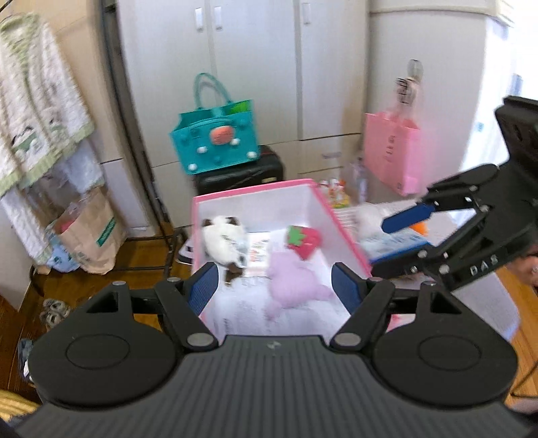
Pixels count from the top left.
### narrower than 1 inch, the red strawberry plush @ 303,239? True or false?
False.

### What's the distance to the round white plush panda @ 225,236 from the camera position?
15.2 inches.

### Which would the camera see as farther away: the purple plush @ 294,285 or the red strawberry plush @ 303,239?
The red strawberry plush.

